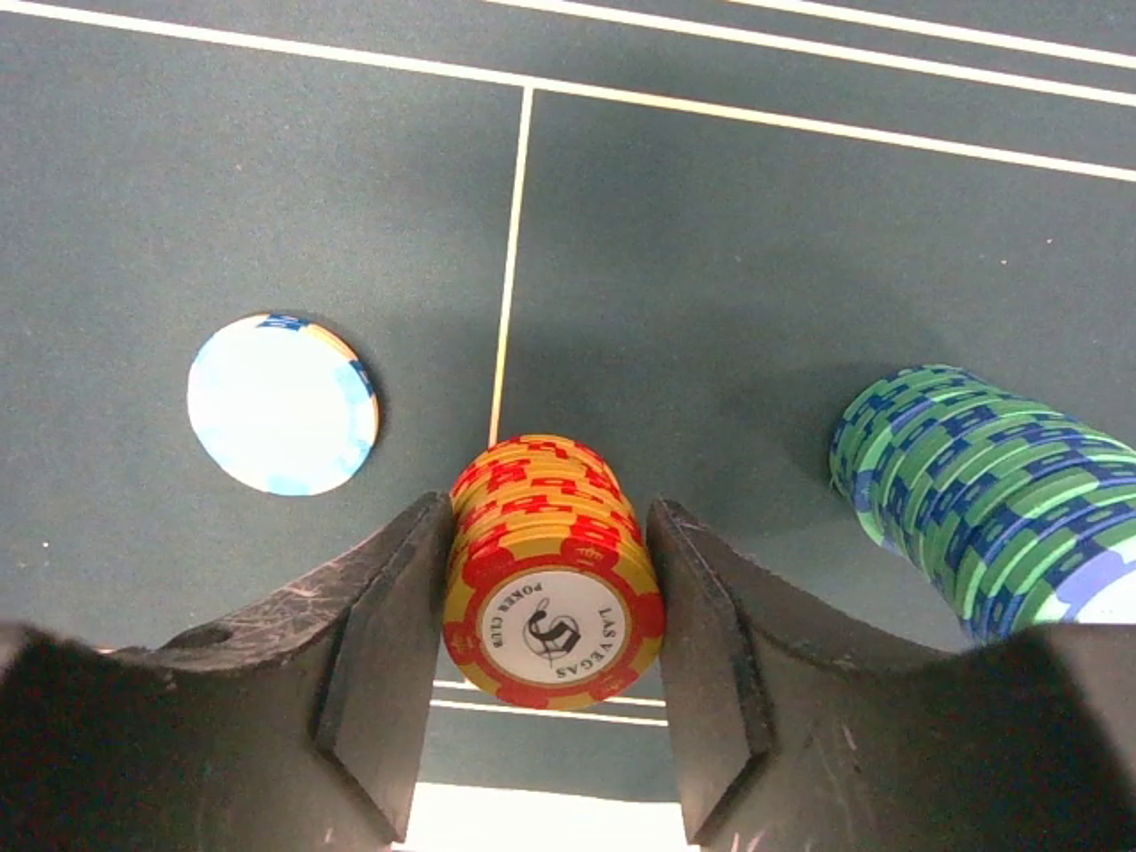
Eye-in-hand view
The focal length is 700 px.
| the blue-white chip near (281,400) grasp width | 4.1 cm. |
